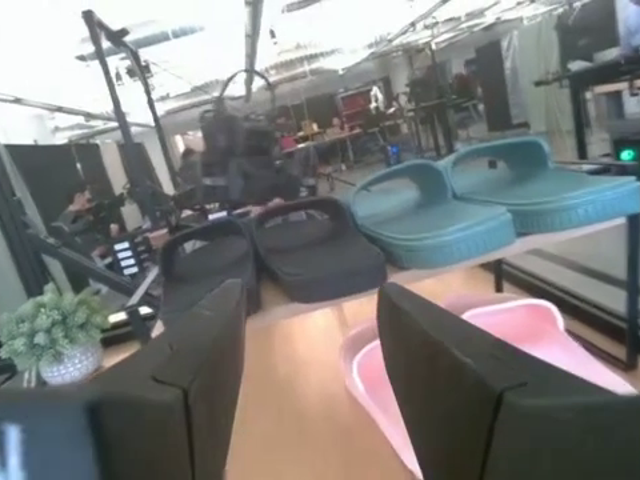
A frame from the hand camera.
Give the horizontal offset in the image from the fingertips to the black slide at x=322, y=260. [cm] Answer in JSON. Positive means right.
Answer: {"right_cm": 2.8}
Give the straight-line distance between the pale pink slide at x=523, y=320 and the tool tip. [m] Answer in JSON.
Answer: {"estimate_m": 0.400}
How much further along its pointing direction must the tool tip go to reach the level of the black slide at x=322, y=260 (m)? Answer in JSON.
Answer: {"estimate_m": 0.224}
